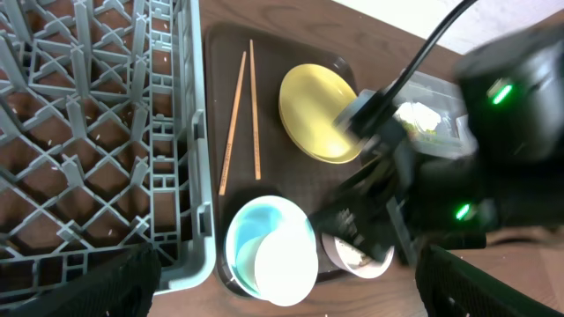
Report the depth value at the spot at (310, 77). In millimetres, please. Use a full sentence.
Relative to the camera, the spot at (310, 77) sits at a depth of 516 millimetres.
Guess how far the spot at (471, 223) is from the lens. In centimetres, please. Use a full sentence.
The spot at (471, 223) lies at roughly 20.6 centimetres from the camera.
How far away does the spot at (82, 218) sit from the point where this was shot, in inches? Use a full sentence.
The range from the camera to the spot at (82, 218) is 11.4 inches.
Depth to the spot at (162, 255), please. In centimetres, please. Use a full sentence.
In camera coordinates, the spot at (162, 255) has a depth of 31.0 centimetres.
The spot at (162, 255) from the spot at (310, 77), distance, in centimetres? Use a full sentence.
The straight-line distance between the spot at (162, 255) and the spot at (310, 77) is 37.2 centimetres.
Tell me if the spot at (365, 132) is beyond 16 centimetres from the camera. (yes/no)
yes
